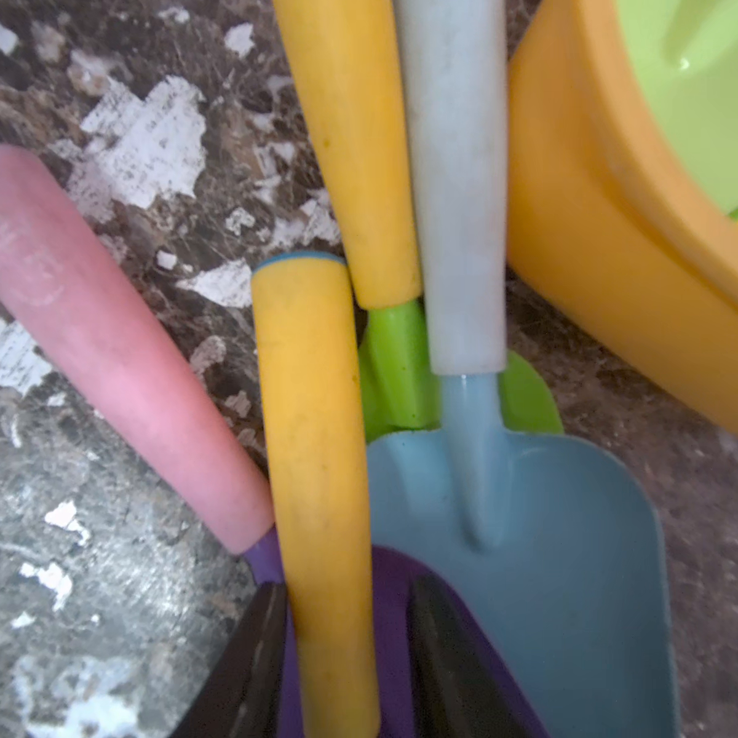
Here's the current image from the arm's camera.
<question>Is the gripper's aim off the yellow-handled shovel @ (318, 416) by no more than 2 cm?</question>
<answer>No.</answer>
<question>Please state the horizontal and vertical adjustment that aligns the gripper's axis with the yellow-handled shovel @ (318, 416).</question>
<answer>0.6 cm to the left, 4.0 cm up.</answer>
